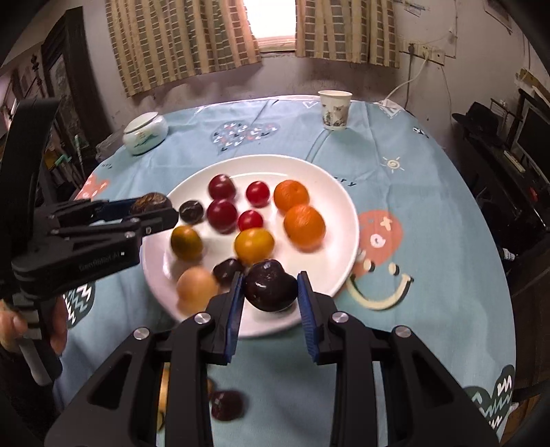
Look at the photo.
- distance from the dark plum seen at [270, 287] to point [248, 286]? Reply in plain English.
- The dark plum seen at [270, 287] and point [248, 286] sit about 1.3 centimetres from each other.
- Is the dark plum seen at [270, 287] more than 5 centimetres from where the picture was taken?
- yes
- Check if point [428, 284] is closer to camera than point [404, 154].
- yes
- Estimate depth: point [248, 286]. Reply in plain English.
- Looking through the camera, point [248, 286] is about 11.8 centimetres away.
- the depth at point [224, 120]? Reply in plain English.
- Relative to the camera, point [224, 120] sits at a depth of 51.0 centimetres.
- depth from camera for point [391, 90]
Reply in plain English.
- The distance between the camera and point [391, 90] comes out to 78.9 centimetres.
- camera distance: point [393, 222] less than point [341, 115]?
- yes
